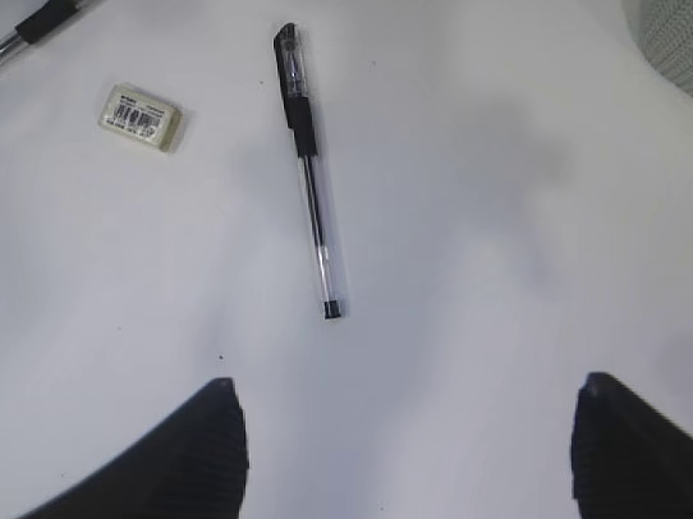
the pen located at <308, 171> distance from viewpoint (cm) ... 31.9
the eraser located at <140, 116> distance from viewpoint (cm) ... 31.3
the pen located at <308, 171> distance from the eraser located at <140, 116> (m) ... 0.087
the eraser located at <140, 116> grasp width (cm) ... 2.4
